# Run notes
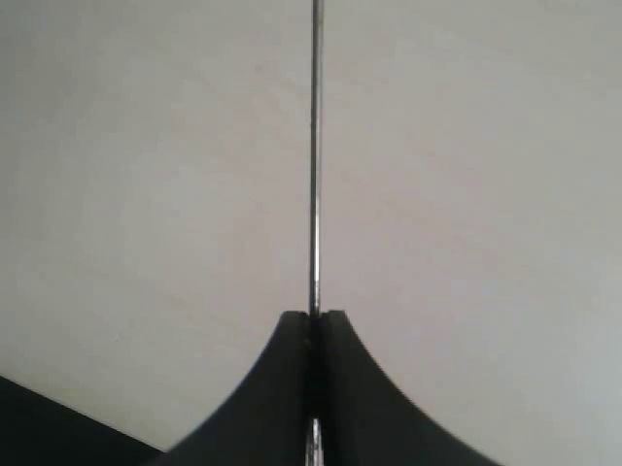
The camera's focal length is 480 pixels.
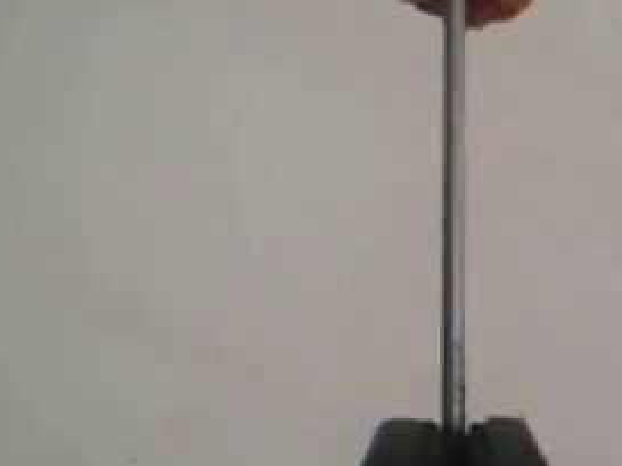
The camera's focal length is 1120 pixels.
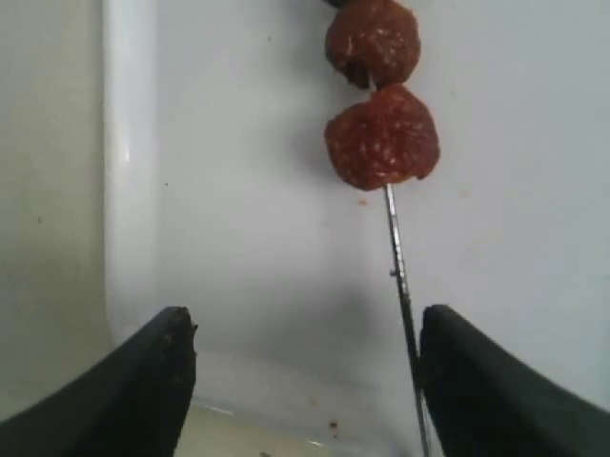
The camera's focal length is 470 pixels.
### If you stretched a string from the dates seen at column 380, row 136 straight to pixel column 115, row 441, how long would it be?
approx. 8.5cm

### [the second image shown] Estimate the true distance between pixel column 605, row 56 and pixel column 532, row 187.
approx. 3.3cm

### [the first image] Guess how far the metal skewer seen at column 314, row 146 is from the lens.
approx. 23.9cm

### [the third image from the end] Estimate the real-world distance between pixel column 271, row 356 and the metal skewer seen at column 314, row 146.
approx. 15.9cm

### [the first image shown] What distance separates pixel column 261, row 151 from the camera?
approx. 24.1cm

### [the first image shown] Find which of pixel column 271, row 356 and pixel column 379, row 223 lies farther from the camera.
pixel column 379, row 223

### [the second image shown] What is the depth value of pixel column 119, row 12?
approx. 26.5cm

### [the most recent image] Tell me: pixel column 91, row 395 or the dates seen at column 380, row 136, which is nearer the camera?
pixel column 91, row 395

